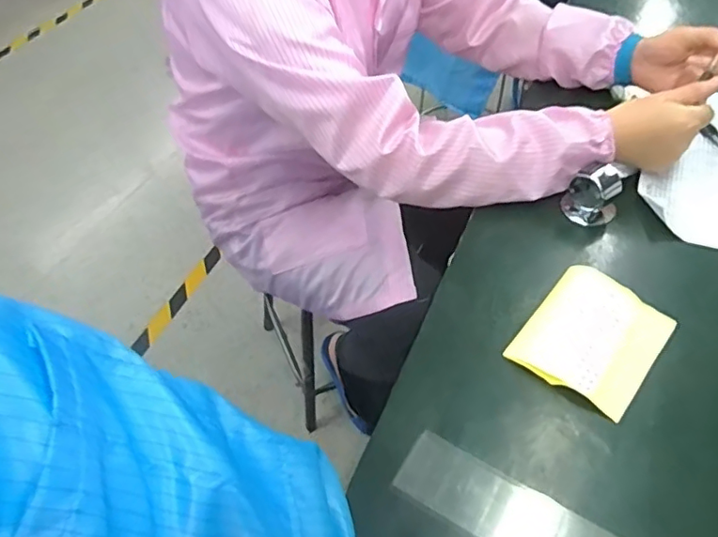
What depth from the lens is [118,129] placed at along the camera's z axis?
6.848ft

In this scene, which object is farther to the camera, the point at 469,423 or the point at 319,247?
the point at 319,247

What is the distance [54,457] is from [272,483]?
4.41 inches

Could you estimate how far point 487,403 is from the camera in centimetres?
44.8

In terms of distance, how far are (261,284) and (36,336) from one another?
26.77 inches

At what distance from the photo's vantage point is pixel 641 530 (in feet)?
1.24

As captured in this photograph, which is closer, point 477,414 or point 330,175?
point 477,414

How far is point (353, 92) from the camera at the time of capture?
0.56 m

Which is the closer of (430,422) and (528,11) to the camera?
(430,422)

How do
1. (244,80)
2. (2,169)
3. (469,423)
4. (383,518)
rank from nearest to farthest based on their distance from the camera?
1. (383,518)
2. (469,423)
3. (244,80)
4. (2,169)

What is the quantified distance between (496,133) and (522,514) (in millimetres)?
365

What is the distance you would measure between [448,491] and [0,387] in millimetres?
327

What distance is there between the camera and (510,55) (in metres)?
0.77

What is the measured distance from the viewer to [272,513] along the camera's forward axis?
23.6 centimetres

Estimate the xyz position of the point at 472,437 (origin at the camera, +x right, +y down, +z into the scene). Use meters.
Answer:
(0.087, 0.131, 0.429)

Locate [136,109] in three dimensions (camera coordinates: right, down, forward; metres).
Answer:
(-0.871, -0.624, 2.188)

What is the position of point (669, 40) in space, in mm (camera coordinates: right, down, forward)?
(357, -262, 641)

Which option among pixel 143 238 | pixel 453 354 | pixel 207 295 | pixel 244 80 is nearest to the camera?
pixel 453 354

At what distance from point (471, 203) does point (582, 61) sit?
0.28 metres

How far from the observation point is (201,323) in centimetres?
141.8

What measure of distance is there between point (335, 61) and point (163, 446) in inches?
17.33

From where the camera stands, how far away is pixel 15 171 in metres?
1.96

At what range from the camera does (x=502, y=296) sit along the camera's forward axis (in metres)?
0.52
